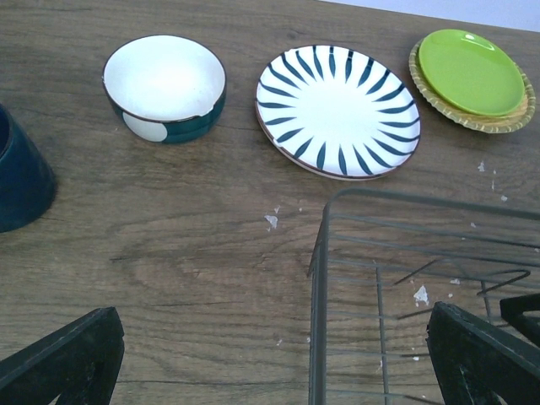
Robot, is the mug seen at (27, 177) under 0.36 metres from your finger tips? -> yep
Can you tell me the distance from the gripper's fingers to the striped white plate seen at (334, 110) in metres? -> The fingertips are 0.349 metres from the striped white plate seen at (334, 110).
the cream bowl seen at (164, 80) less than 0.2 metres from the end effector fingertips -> nope
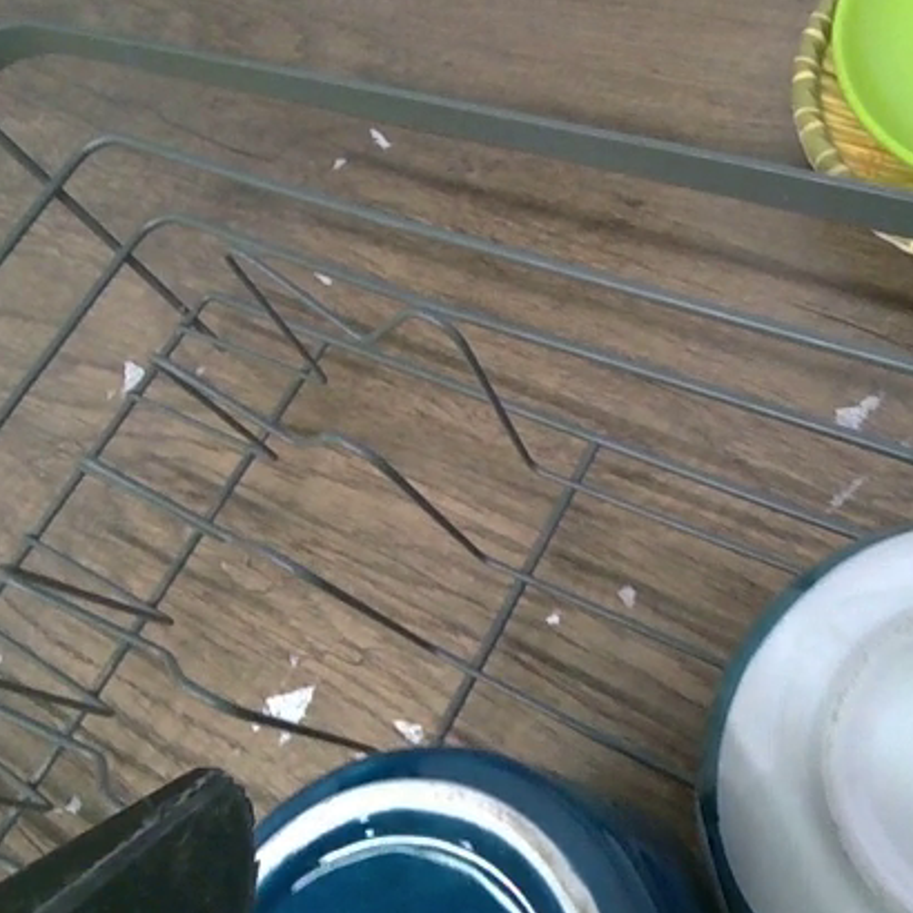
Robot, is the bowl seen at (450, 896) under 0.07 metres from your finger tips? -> yep
